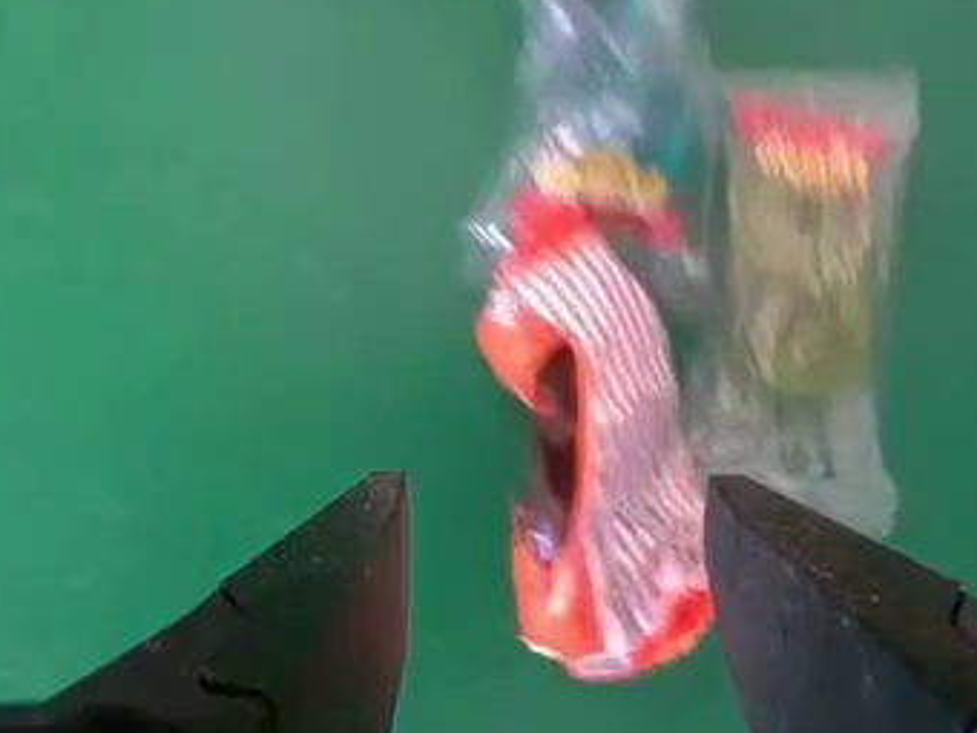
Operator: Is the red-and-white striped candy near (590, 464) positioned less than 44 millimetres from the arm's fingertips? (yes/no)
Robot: Yes
